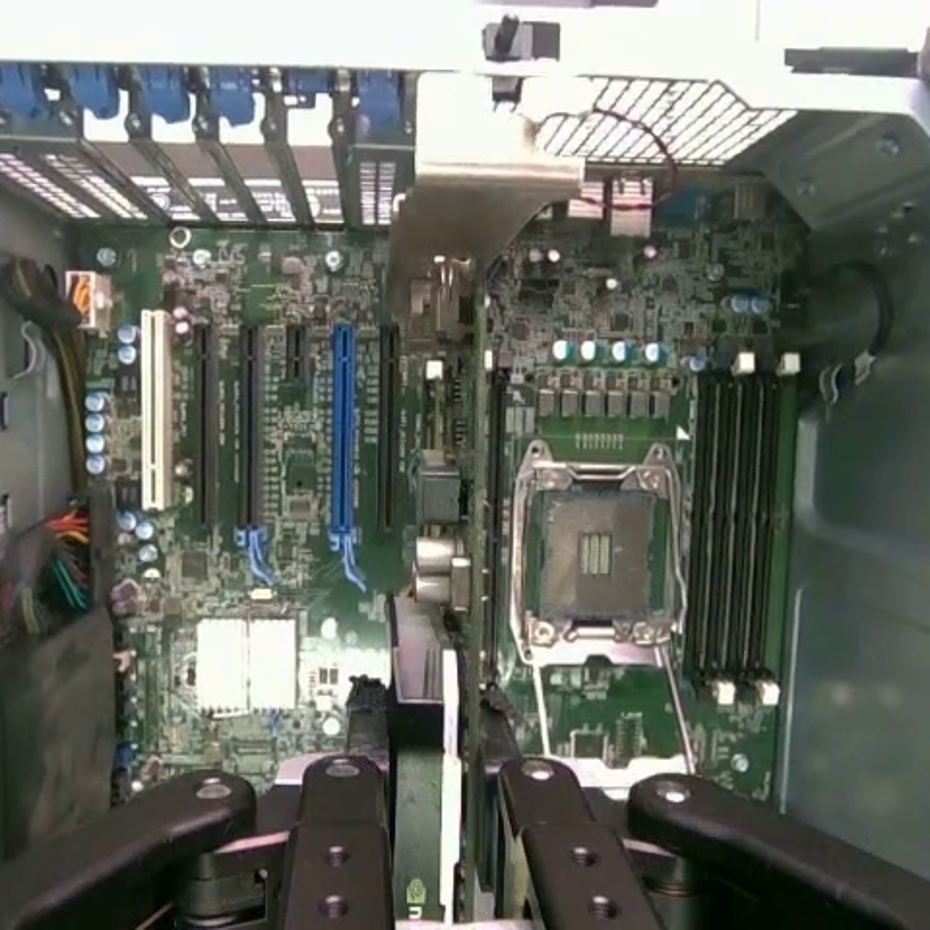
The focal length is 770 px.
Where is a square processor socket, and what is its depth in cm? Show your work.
Pixel: (595, 533)
Edges: (594, 621), (596, 491)
Span in the image = √((596 - 594)² + (621 - 491)²) = 130 px
Physical span ≈ 6.0 cm
Depth = focal length × physical span / span in the image = 770 × 6.0 / 130 = 35.5 cm
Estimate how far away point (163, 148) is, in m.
0.24
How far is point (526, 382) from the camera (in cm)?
34.3
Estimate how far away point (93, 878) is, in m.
0.08
